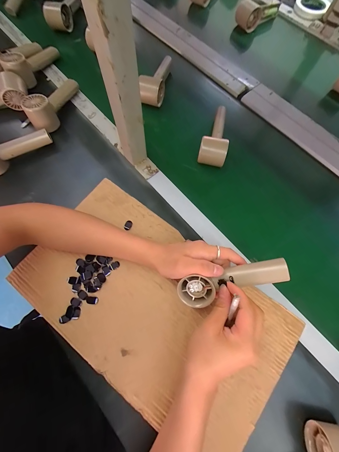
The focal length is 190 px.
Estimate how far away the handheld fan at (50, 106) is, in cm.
49.0
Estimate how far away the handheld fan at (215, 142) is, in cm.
44.9
